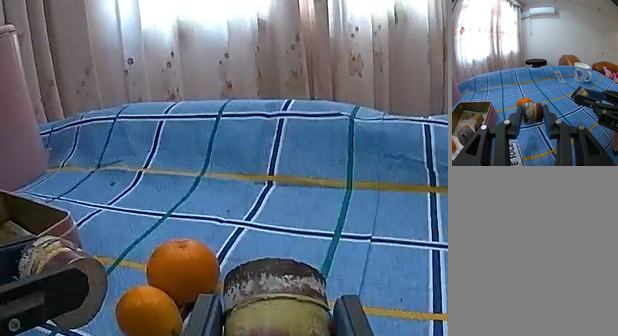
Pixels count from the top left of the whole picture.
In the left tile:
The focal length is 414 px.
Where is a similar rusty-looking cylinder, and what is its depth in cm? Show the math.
Location: (277, 318)
Opposite edges: (223, 324), (331, 322)
Size in pixels = sqrt((331 - 223)**2 + (324 - 322)**2) = 108 px
True size ~ 3.0 cm
Depth = focal length * true size / size in pixels = 414 * 3.0 / 108 = 11.5 cm
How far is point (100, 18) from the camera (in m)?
1.01
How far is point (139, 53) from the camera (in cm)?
110.7
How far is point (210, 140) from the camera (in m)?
0.45
